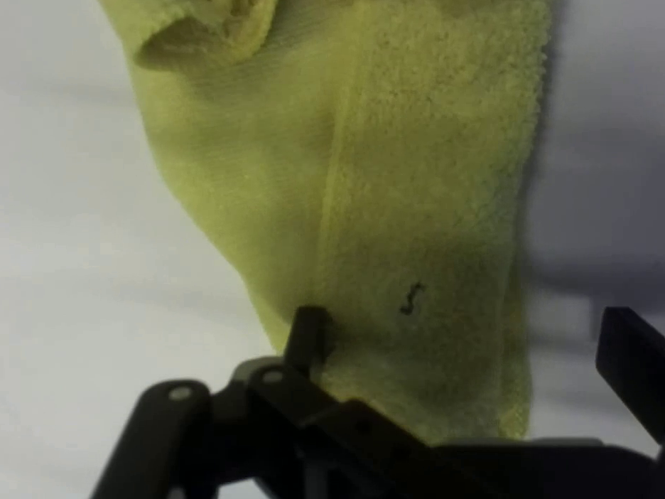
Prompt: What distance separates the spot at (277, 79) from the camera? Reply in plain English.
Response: The camera sees the spot at (277, 79) at a depth of 0.152 m.

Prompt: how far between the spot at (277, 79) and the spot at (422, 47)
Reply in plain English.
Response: The spot at (422, 47) lies at a distance from the spot at (277, 79) of about 0.042 m.

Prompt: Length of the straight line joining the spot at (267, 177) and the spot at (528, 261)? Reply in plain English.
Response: Between the spot at (267, 177) and the spot at (528, 261), the distance is 0.086 m.

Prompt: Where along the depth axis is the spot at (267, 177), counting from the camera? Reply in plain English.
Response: From the viewpoint of this photo, the spot at (267, 177) is 0.156 m away.

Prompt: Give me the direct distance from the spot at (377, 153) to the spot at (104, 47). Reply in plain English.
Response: In the real scene, the spot at (377, 153) and the spot at (104, 47) are separated by 0.098 m, point to point.

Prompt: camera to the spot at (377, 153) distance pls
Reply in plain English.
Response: Measured from the camera, the spot at (377, 153) is 0.147 m away.

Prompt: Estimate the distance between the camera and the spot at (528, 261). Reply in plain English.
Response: The spot at (528, 261) has a depth from the camera of 0.163 m.

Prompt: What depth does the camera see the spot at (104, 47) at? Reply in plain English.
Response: From where the picture was taken, the spot at (104, 47) is about 0.174 m away.

